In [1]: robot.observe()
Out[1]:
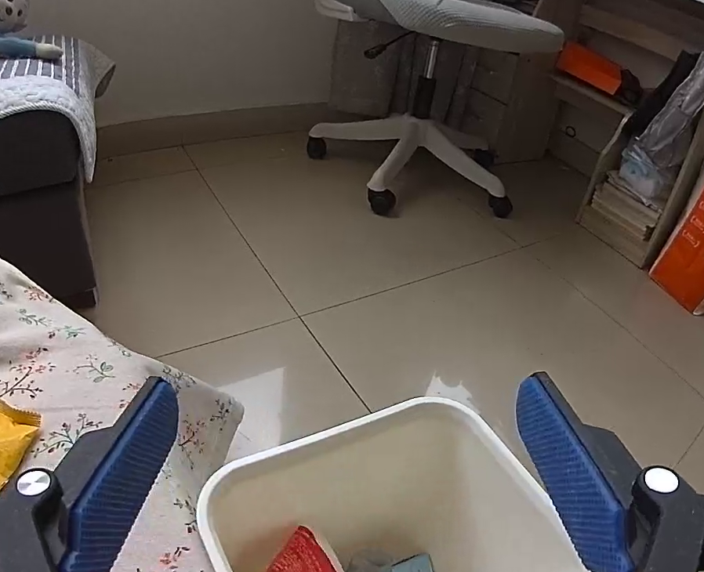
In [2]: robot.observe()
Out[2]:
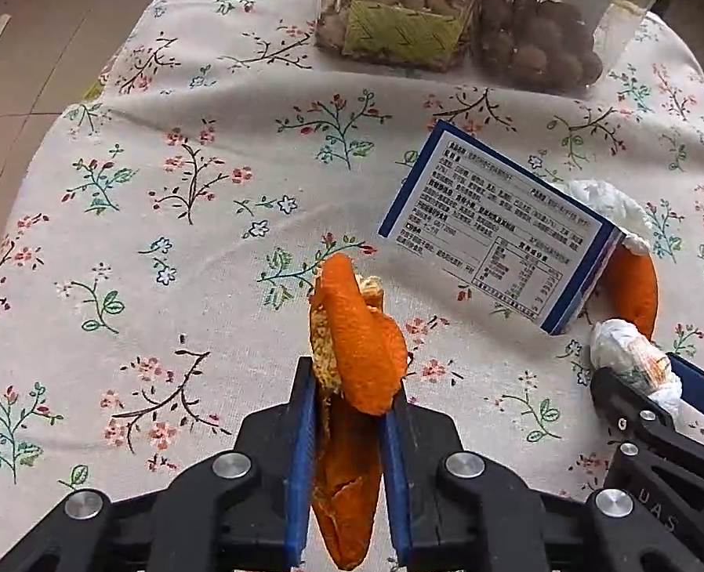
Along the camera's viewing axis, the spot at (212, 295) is 0.203 meters out.
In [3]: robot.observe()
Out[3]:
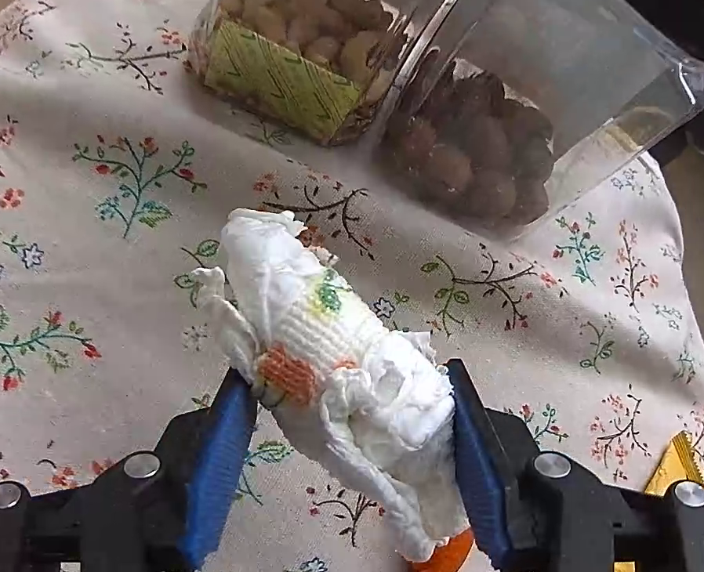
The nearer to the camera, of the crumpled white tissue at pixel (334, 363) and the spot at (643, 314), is the crumpled white tissue at pixel (334, 363).
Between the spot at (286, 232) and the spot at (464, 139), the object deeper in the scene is the spot at (464, 139).
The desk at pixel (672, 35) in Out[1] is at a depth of 1.057 meters.
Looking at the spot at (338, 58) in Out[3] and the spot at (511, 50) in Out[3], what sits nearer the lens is the spot at (511, 50) in Out[3].
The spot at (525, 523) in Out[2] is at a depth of 0.065 meters.
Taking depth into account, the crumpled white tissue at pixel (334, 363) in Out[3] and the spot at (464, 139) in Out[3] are 0.132 meters apart.
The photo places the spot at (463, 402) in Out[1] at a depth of 0.716 meters.
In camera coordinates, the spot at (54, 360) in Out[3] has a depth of 0.145 meters.
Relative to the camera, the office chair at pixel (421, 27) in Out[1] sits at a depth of 0.828 meters.
